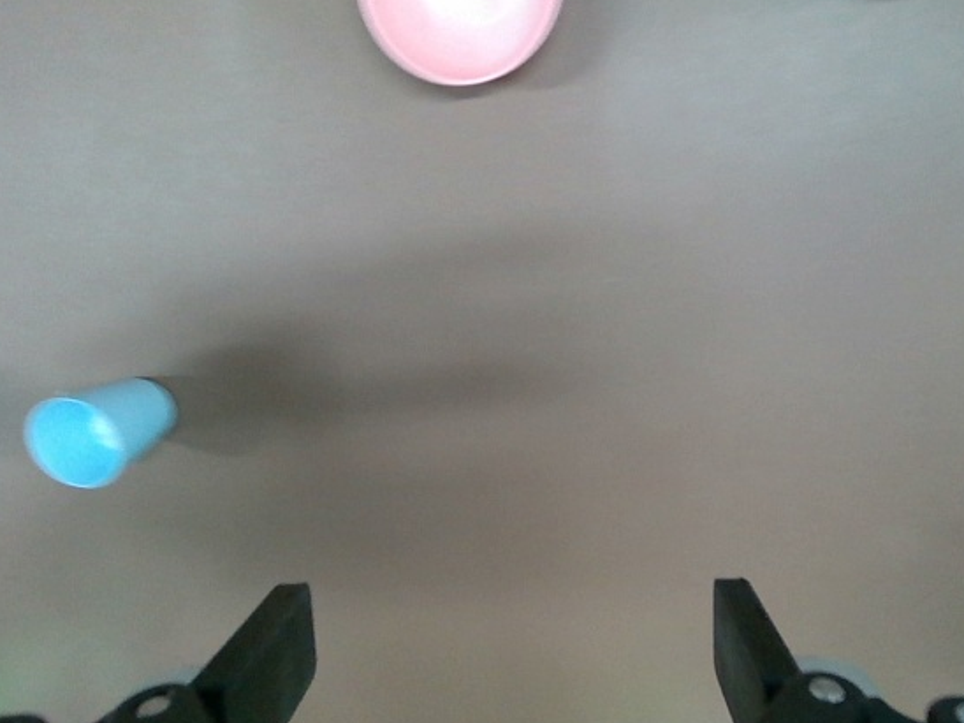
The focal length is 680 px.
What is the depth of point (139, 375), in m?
0.612
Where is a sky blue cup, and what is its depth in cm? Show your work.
Position in the image: (90, 433)
Endpoints: (92, 389), (114, 480)
Apparent span = sqrt((114 - 92)^2 + (480 - 389)^2) = 94 px
Physical span ≈ 7.6 cm
Depth = focal length * physical span / apparent span = 680 * 7.6 / 94 = 55.0 cm
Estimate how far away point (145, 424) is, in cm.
57.3
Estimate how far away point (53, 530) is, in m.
0.673
